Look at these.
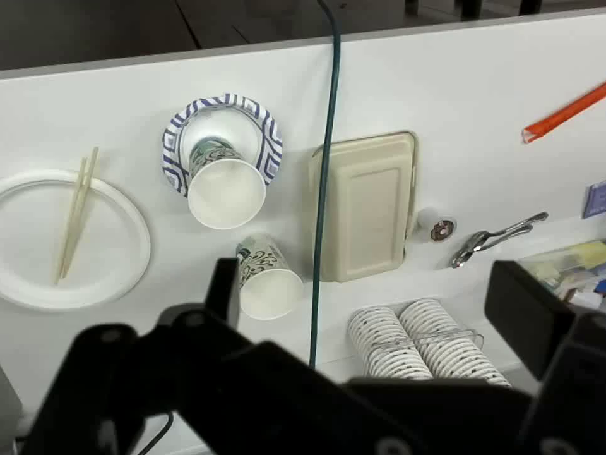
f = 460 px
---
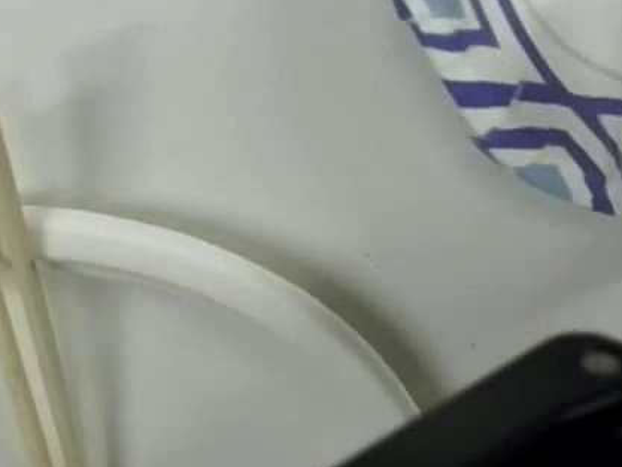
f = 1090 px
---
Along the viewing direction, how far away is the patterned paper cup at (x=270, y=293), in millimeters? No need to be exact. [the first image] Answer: 620 millimetres
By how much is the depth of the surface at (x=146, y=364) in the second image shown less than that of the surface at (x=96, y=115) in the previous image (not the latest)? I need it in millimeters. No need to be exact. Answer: 210 millimetres
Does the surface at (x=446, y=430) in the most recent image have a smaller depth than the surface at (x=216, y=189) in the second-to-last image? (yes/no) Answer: yes
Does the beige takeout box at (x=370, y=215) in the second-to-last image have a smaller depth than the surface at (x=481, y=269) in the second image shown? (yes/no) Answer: no
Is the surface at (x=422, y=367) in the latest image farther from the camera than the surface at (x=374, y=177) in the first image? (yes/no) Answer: no
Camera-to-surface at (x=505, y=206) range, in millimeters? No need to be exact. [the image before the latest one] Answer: 806 millimetres
